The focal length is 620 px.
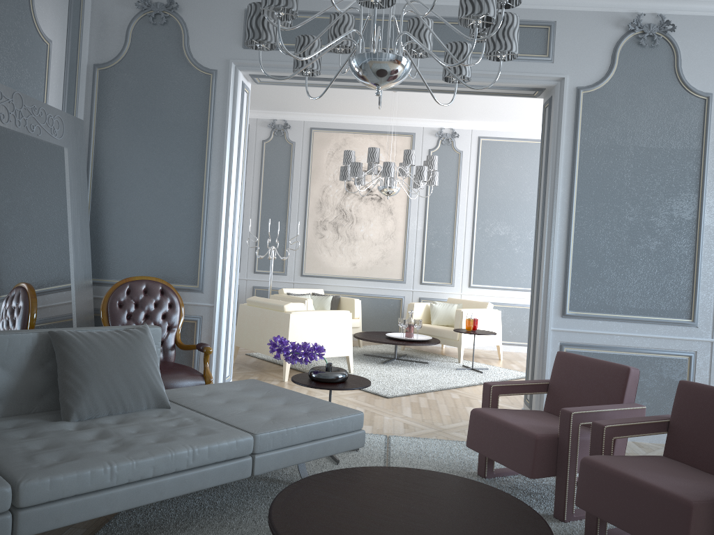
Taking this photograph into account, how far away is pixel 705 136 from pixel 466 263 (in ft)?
12.7

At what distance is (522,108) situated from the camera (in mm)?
6668

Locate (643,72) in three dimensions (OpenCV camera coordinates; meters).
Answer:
(1.78, -1.15, 3.84)

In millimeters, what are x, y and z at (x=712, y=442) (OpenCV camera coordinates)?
(1328, 696, 2310)

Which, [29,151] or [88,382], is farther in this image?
[29,151]

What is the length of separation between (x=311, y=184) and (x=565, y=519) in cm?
565

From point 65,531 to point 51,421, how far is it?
39 cm

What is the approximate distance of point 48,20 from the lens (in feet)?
11.7

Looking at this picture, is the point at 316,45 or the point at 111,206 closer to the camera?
the point at 316,45

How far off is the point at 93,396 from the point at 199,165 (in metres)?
2.03

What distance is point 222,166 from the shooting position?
399 cm

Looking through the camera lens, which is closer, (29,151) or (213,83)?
(29,151)

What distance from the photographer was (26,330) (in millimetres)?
2346

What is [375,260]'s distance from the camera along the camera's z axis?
7.57 meters

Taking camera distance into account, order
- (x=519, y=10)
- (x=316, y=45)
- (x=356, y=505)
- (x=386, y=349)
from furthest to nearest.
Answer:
(x=386, y=349) → (x=519, y=10) → (x=316, y=45) → (x=356, y=505)

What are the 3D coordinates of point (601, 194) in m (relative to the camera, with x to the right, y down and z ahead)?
(1.52, -0.39, 3.85)

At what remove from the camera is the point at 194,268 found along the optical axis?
4.00m

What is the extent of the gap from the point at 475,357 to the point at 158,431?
5127 mm

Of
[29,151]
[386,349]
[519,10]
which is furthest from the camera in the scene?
[386,349]

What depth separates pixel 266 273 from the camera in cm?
765

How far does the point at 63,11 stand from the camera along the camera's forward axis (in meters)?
3.72

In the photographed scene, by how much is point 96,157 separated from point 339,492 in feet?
9.65

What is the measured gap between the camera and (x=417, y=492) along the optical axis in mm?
2131
